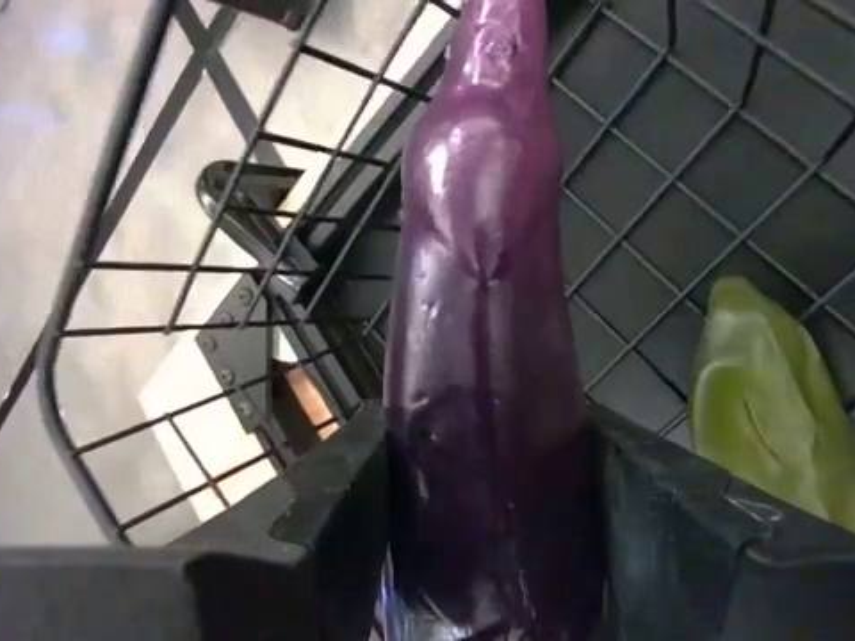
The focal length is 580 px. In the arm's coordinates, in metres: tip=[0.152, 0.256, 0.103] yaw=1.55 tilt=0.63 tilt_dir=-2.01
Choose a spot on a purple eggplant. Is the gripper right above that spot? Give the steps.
Purple eggplant: at (481, 321)
Spot straight below the gripper: (487, 426)
Offset right in the image ≈ 0.013 m
Offset up in the image ≈ 0.023 m
Image right, in the arm's axes = (cos(yaw), sin(yaw)) = (cos(1.55), sin(1.55)) = (0.021, 1.000)
Image up, in the arm's axes = (-sin(yaw), cos(yaw)) = (-1.000, 0.021)
Move = offset right × image right + offset up × image up = 0.013 × (0.021, 1.000) + 0.023 × (-1.000, 0.021) = (-0.023, 0.013) m
Target = tip + move = (0.152, 0.256) + (-0.023, 0.013) = (0.129, 0.269) m
Length of the move = √((-0.023)² + 0.013²) = 0.026 m
Lined up (within 0.02 m)? 0.026 ≥ 0.02, so no
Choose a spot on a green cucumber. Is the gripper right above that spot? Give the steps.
Green cucumber: at (777, 419)
Spot straight below the gripper: (487, 426)
Offset right in the image ≈ 0.043 m
Offset up in the image ≈ -0.010 m
Image right, in the arm's axes = (cos(yaw), sin(yaw)) = (cos(1.55), sin(1.55)) = (0.021, 1.000)
Image up, in the arm's axes = (-sin(yaw), cos(yaw)) = (-1.000, 0.021)
Move = offset right × image right + offset up × image up = 0.043 × (0.021, 1.000) + (-0.010) × (-1.000, 0.021) = (0.011, 0.043) m
Target = tip + move = (0.152, 0.256) + (0.011, 0.043) = (0.163, 0.299) m
Length of the move = √(0.011² + 0.043²) = 0.044 m
Lined up (within 0.02 m)? 0.044 ≥ 0.02, so no
